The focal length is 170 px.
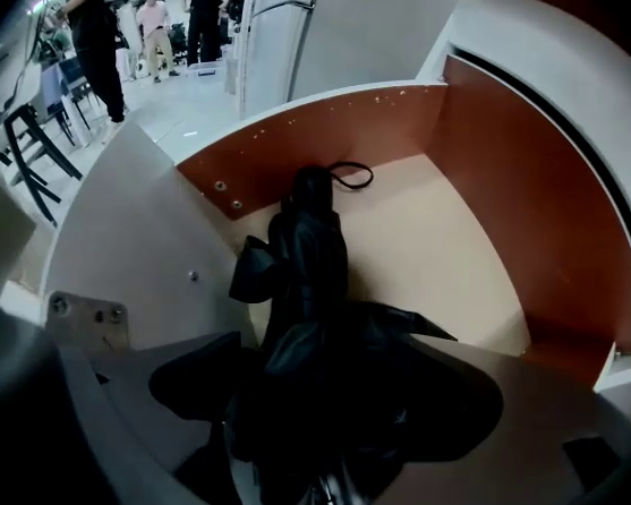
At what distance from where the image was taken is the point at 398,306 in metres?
0.144

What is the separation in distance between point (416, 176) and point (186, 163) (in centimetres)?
25.1

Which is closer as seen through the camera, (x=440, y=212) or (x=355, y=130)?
(x=355, y=130)

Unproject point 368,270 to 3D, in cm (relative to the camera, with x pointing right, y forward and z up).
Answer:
(5.2, 16.3, -1.7)

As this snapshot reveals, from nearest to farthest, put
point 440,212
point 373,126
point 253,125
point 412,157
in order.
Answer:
point 253,125, point 373,126, point 440,212, point 412,157

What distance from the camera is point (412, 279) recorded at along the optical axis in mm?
151

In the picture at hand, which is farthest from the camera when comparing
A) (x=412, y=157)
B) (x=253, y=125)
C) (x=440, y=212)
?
(x=412, y=157)

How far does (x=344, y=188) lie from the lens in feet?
0.652

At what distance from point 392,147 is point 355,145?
0.055m

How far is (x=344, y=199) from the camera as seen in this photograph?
194 millimetres

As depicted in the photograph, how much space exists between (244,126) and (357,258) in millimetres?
152

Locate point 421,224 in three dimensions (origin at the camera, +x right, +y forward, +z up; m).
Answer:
(0.118, 0.170, 0.031)

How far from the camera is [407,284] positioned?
0.492 feet

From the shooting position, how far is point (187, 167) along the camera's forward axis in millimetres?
116

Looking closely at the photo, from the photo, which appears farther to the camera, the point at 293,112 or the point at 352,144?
the point at 352,144

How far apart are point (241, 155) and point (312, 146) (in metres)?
0.064

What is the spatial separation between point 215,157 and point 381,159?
182 mm

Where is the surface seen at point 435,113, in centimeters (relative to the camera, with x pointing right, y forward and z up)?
(13.3, 13.5, 15.6)

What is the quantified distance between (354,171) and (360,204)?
4.8cm

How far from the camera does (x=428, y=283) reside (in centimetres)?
14.6

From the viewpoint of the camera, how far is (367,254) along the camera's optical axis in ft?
0.554

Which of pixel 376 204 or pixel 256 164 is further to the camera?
pixel 376 204

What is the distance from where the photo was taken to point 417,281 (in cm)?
14.9
